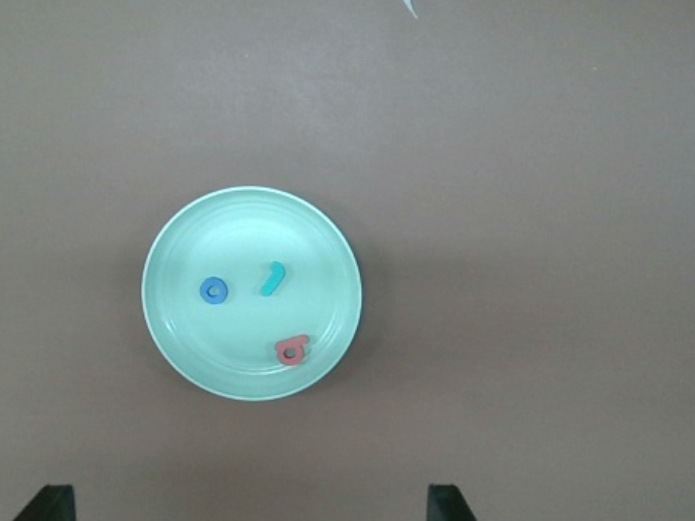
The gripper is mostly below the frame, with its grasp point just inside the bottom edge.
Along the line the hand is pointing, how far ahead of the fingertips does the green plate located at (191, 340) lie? approximately 39.6 centimeters
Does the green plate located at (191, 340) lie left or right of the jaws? left
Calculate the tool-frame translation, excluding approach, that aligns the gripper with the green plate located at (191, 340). 8.4 centimeters to the left and 3.7 centimeters down
